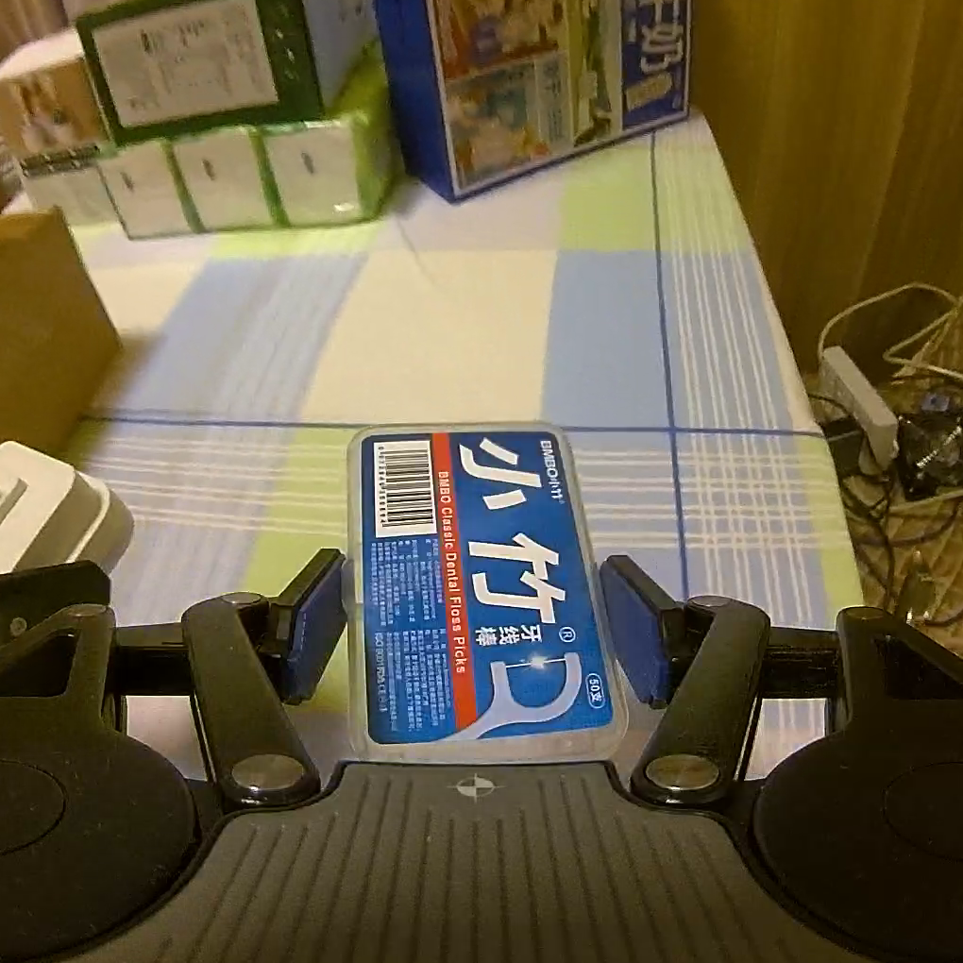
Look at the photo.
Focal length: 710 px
With x increasing rightward, is the step dx from the image centre to the power strip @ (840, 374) positive?

yes

If you removed whichever of the white plug adapter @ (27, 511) or the power strip is further right in the image, which would remain?

the white plug adapter

With fake shallow focus locked on the nearest part of the scene, which of the power strip or the white plug adapter would look crisper?

the white plug adapter

